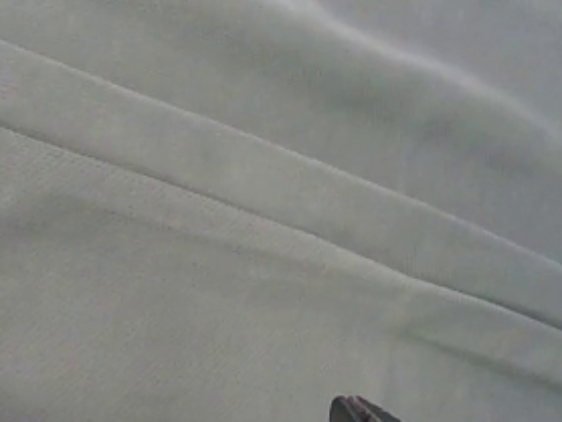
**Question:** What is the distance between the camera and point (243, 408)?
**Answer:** ~8.1 inches

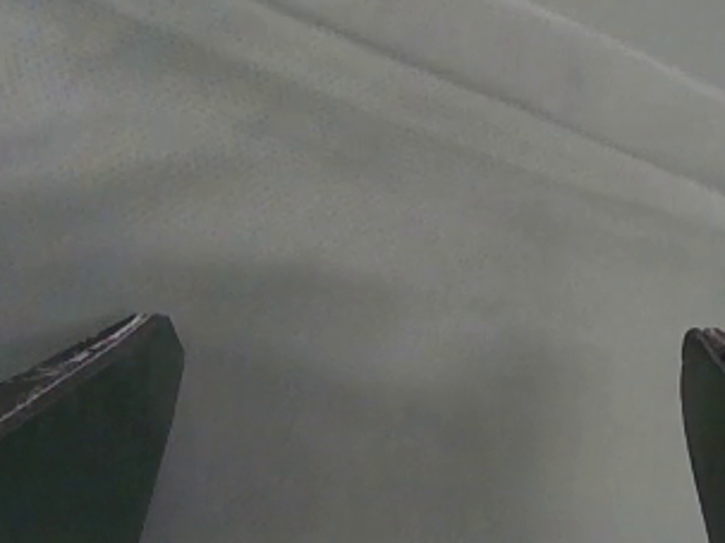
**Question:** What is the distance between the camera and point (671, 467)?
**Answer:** ~8.1 inches

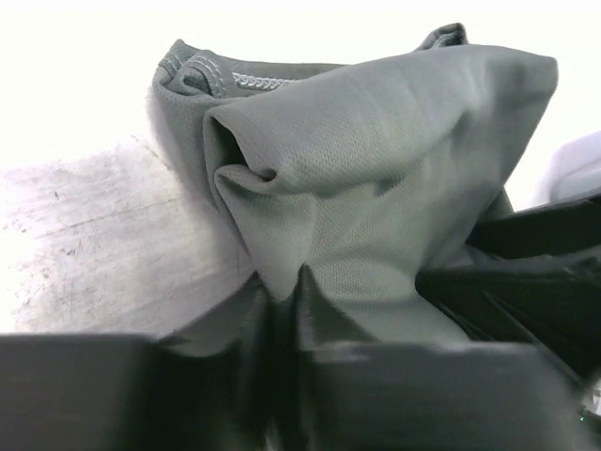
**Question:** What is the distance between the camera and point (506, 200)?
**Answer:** ~9.3 inches

